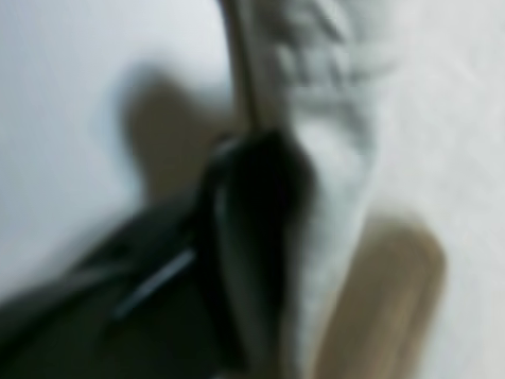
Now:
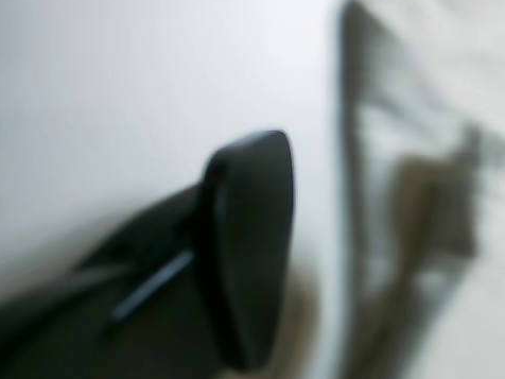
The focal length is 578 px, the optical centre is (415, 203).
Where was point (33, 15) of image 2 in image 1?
out of view
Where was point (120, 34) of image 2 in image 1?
out of view
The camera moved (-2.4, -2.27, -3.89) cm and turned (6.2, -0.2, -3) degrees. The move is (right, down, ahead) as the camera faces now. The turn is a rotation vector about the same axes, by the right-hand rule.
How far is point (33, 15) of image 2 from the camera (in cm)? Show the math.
Same point in image 1: out of view, so can't triangulate
Depth by eye: about 11.5 cm
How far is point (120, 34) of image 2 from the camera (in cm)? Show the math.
Same point in image 1: out of view, so can't triangulate
Depth by eye: about 12.3 cm
